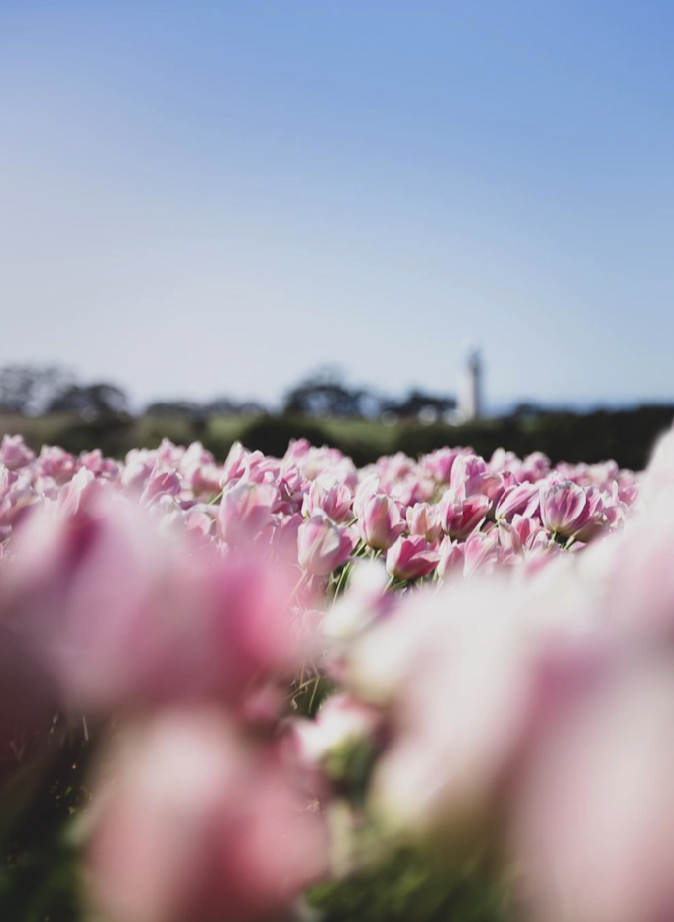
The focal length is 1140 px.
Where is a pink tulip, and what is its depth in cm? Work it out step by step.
Pixel: (571, 510)
Opposite edges: (540, 497), (603, 523)
Apparent span = sqrt((603 - 540)^2 + (523 - 497)^2) = 68 px
Physical span: about 6.5 cm
Distance = focal length * physical span / apparent span = 1140 * 6.5 / 68 = 109.0 cm
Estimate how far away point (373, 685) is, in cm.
88.1
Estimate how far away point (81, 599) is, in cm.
88.4
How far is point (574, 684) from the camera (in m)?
0.865
